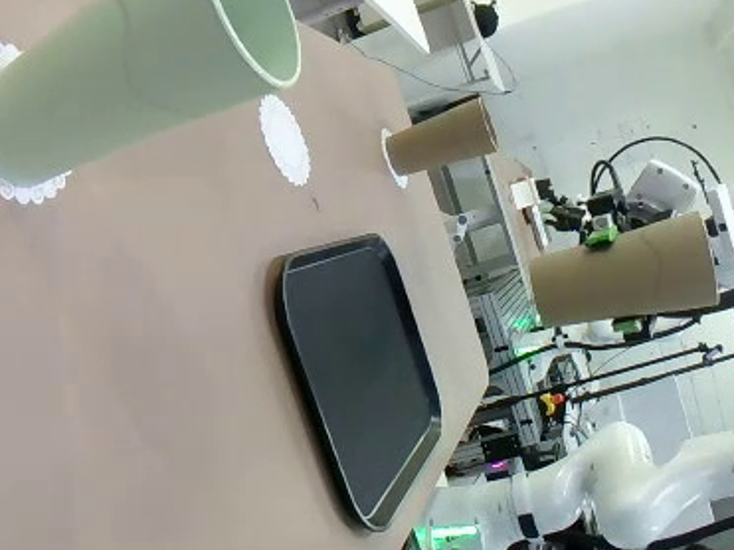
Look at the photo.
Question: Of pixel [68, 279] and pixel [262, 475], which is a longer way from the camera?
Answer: pixel [262, 475]

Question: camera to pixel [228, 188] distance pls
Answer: about 59 centimeters

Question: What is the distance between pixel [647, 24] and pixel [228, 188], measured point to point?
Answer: about 481 centimeters

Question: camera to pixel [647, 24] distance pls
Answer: about 459 centimeters

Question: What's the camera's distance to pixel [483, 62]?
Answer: about 455 centimeters

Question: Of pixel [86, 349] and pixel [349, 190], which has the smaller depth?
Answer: pixel [86, 349]

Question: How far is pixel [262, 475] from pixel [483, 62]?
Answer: about 441 centimeters

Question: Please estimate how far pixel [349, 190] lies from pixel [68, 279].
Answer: about 59 centimeters

